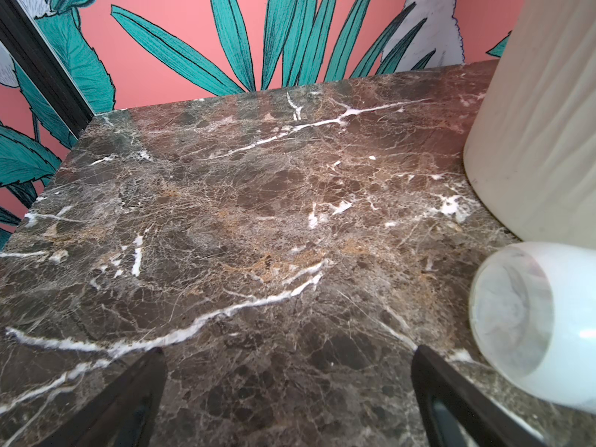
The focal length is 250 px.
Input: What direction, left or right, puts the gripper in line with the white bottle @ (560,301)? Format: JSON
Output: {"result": "right"}
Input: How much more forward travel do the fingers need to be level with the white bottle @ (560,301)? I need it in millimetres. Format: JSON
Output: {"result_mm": 11}
